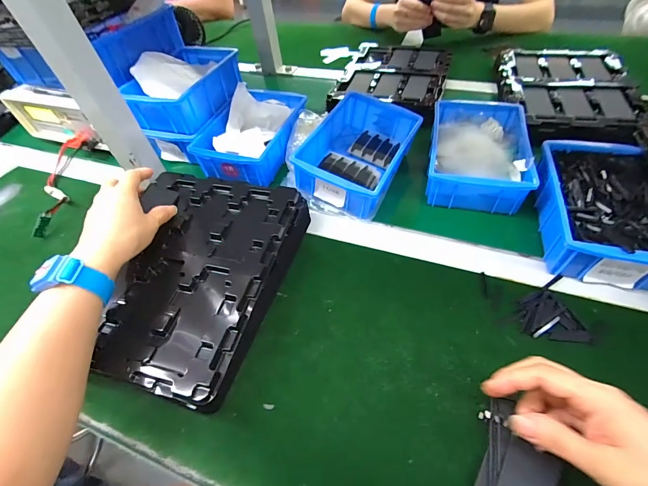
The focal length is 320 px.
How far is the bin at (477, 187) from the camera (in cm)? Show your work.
Edge pixels: (482, 101), (482, 211)
Actual span ≈ 16.8 cm
Span in the image = 211 − 101 = 110 px
Distance = focal length × actual span / span in the image = 320 × 16.8 / 110 = 48.9 cm
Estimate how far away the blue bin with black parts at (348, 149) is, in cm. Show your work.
Edge pixels: (377, 99), (323, 205)
Actual span ≈ 18.5 cm
Span in the image = √((377 − 323)² + (205 − 99)²) = 119 px
Distance = focal length × actual span / span in the image = 320 × 18.5 / 119 = 49.7 cm
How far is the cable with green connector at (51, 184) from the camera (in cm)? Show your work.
Edge pixels: (86, 128), (35, 237)
Actual span ≈ 20.7 cm
Span in the image = √((86 − 35)² + (237 − 128)²) = 120 px
Distance = focal length × actual span / span in the image = 320 × 20.7 / 120 = 55.2 cm
